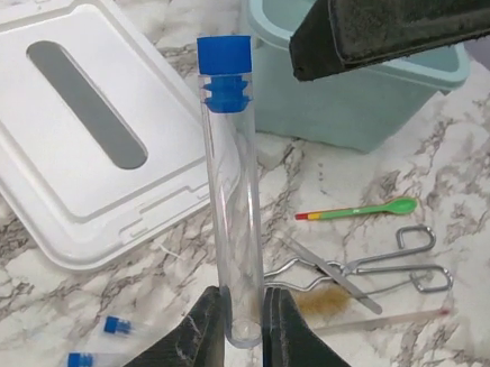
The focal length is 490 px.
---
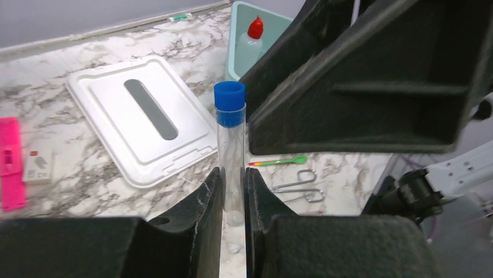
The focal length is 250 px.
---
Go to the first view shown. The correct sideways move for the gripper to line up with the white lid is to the left.
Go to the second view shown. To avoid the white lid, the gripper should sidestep right.
